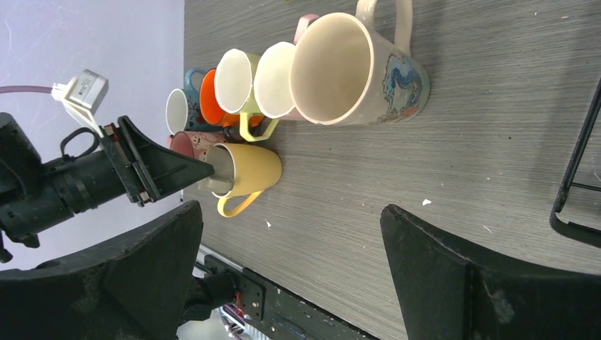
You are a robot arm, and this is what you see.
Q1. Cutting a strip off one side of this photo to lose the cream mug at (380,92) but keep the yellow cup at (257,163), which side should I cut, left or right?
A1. right

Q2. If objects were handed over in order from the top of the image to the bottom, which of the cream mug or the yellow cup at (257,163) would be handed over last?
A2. the yellow cup

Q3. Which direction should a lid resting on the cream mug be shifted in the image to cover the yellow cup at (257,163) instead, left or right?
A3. left

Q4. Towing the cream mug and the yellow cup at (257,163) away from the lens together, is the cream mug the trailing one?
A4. yes

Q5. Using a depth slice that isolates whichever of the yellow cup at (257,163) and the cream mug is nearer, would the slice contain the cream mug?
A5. yes

